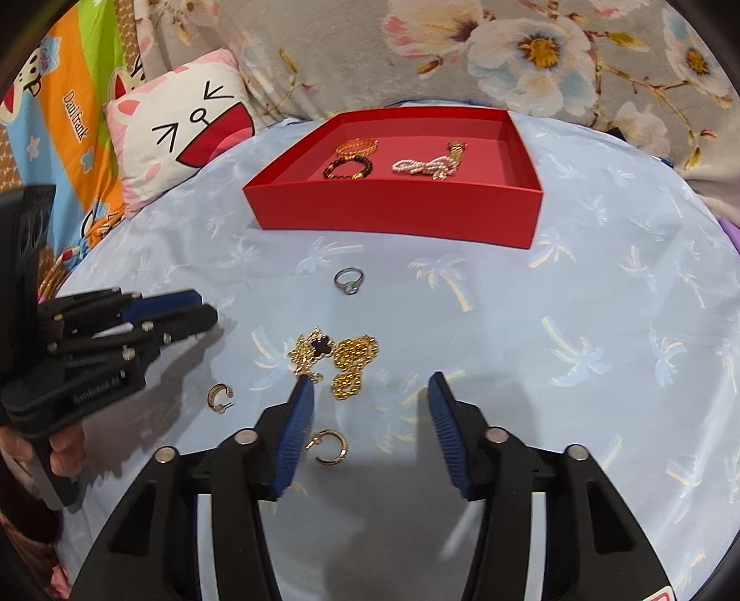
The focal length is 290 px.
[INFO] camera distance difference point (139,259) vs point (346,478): 170 millimetres
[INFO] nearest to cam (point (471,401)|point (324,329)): point (471,401)
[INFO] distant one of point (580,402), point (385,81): point (385,81)
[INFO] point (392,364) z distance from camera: 146 millimetres
